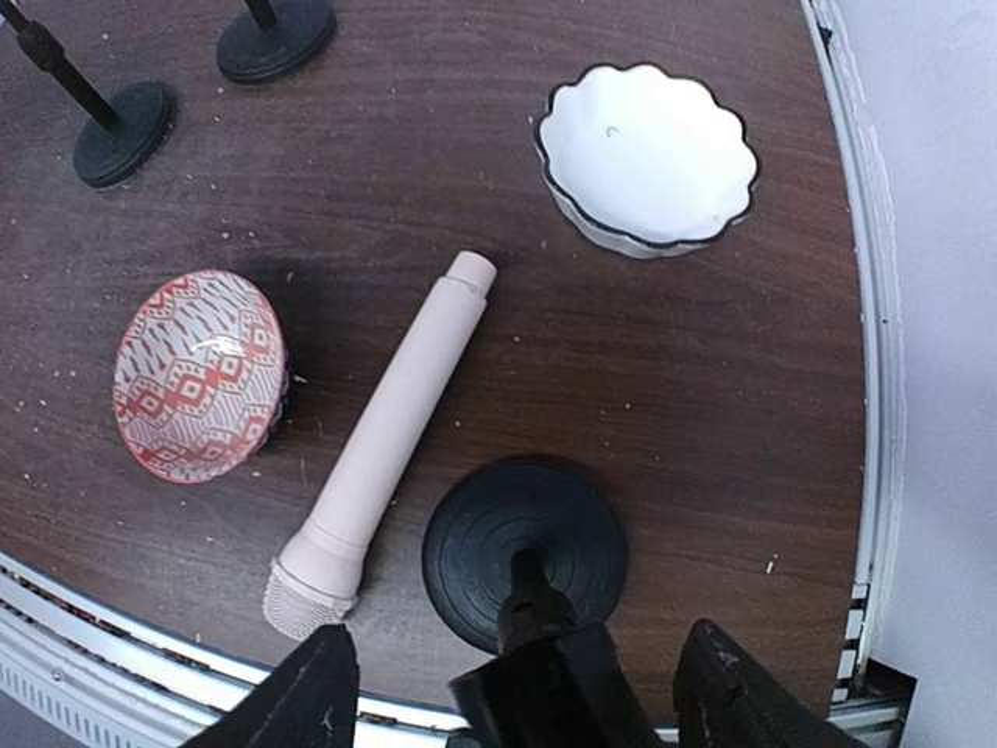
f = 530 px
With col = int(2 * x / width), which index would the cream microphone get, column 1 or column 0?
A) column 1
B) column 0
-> B
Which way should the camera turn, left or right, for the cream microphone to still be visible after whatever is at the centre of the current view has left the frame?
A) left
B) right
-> A
